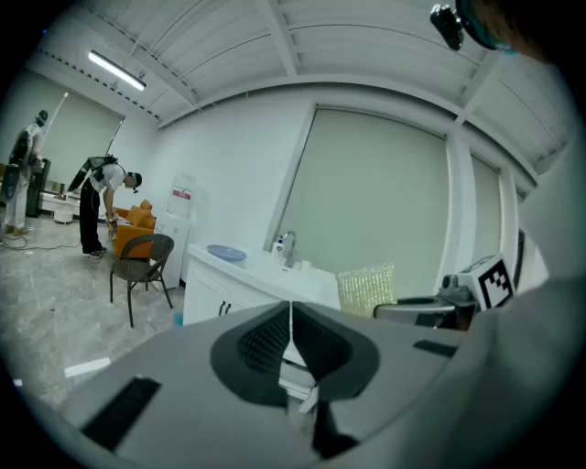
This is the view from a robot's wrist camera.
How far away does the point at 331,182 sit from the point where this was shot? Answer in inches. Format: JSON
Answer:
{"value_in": 46.9}
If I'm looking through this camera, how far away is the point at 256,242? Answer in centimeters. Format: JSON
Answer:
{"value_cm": 114.8}
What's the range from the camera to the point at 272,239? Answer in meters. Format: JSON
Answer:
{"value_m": 1.249}
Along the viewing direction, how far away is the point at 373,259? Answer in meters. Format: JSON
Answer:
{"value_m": 1.040}
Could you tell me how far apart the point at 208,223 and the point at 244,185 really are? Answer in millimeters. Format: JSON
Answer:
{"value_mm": 553}
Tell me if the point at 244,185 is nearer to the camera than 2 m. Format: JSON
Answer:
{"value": true}
